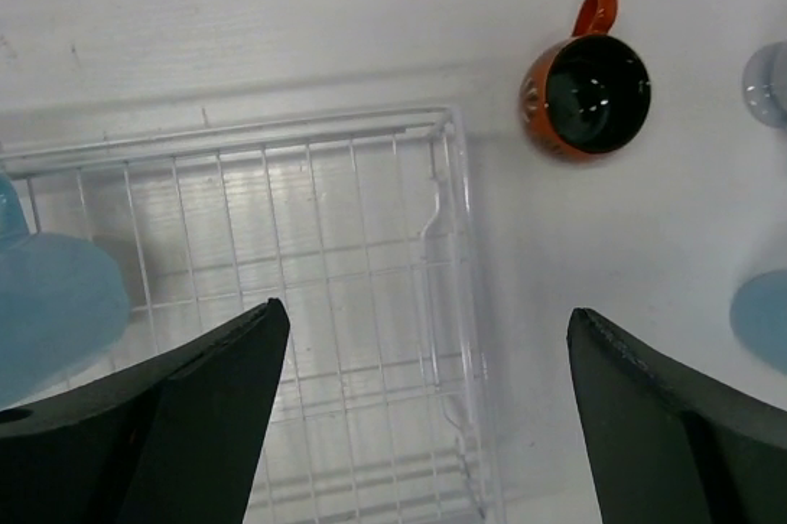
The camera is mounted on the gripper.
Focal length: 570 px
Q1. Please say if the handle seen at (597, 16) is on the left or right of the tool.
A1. Right

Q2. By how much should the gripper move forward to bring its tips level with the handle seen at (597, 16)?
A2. About 0.259 metres

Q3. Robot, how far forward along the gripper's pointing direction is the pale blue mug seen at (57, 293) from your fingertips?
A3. About 0.072 metres

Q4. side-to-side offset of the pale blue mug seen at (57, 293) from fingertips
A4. Left: 0.184 metres

